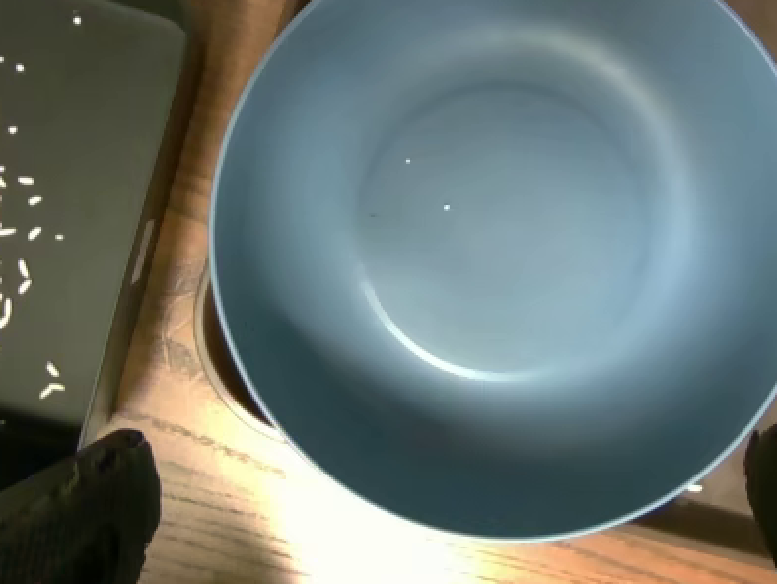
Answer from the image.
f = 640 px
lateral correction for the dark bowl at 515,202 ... Right.
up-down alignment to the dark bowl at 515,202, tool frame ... Down 2.7 centimeters.
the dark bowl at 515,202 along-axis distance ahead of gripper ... 16.2 centimeters.
